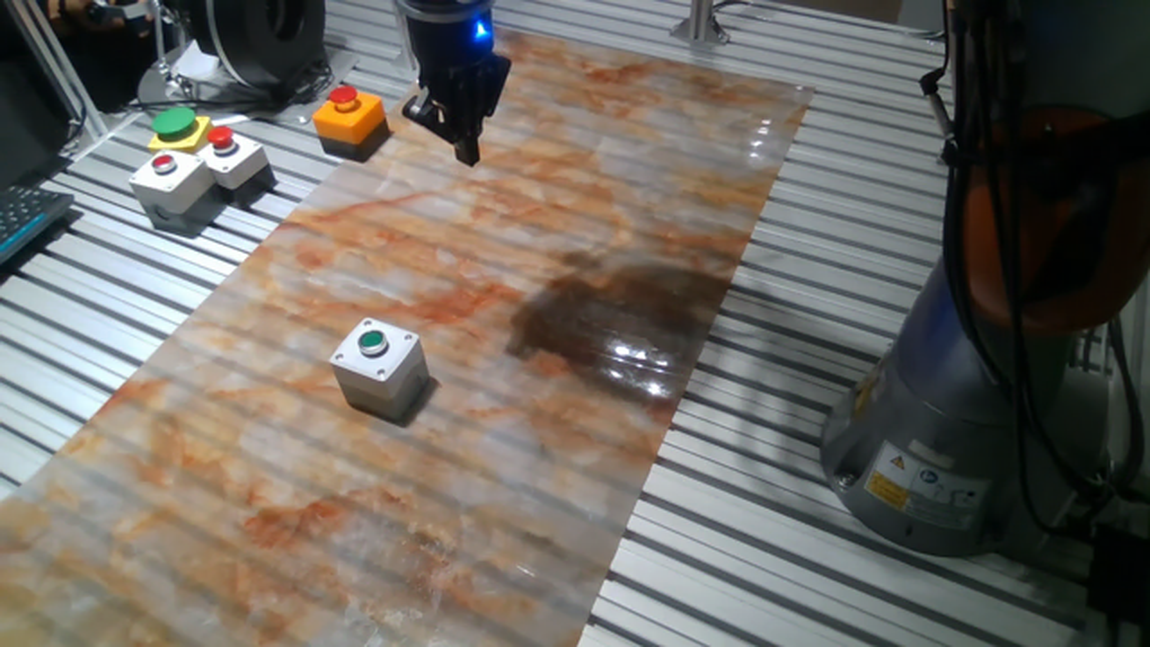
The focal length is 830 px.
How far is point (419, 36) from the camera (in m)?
0.71
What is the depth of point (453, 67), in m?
0.72
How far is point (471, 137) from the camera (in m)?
0.83
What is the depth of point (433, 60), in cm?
72.0
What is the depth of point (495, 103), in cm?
81.5
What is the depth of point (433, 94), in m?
0.74
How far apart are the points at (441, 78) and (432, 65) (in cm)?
1.6
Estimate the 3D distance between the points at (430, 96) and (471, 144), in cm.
8.3
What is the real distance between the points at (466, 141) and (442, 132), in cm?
4.3
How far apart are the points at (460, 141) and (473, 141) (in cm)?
2.1
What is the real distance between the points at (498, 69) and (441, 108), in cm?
6.8
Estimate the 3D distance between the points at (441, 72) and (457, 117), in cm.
5.6
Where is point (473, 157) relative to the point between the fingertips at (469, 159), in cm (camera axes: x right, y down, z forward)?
0.5, 0.1, -1.3
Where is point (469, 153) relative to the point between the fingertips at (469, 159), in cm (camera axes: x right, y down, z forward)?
0.3, -0.1, -2.1
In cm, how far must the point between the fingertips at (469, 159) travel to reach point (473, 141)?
2.3
